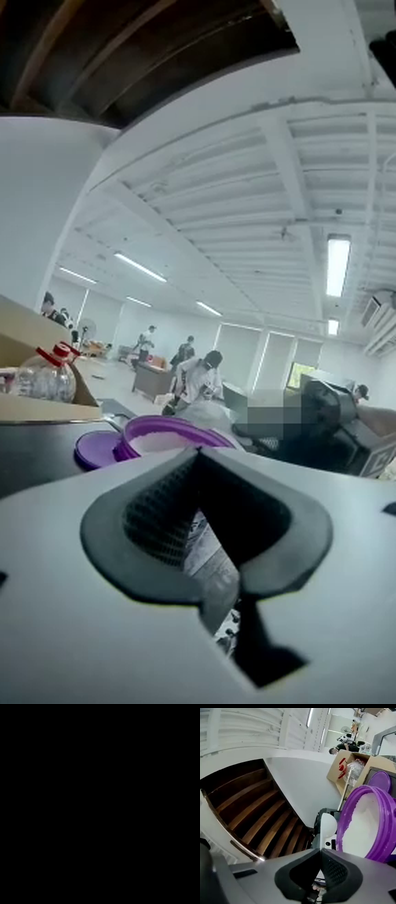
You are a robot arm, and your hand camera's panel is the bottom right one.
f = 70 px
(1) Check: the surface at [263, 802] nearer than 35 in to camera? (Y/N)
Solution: N
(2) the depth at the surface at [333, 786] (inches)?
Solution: About 49.6 in.
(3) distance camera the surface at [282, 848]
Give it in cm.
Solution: Estimated at 132.8 cm.
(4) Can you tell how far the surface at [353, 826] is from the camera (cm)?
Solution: That's 15.3 cm.
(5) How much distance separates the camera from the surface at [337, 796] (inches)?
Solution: That's 52.2 in.
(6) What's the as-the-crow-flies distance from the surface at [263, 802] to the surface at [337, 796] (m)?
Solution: Around 1.424 m.
